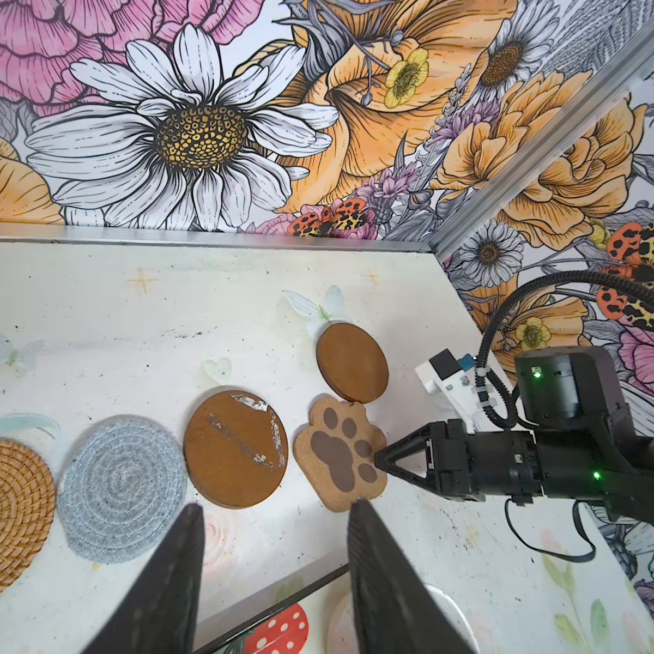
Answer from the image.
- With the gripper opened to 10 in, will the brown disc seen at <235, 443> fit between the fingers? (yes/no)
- Yes.
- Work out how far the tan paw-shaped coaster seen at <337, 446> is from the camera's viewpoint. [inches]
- Around 16.8 in.
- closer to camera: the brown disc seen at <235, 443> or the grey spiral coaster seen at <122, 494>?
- The grey spiral coaster.
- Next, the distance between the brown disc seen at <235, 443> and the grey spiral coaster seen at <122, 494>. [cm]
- Around 10.9 cm.
